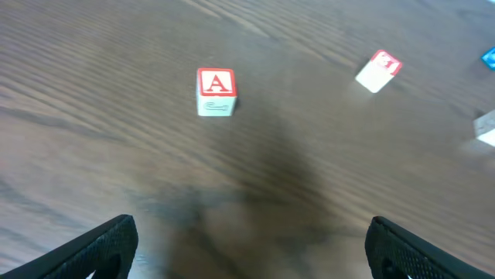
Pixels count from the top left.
Prompt: At what distance from the camera does the white block at (215, 82) appear?
Response: Looks like 0.209 m.

Prompt: Edge to edge, how wide is the white block at (215, 82)?
Response: About 0.032 m.

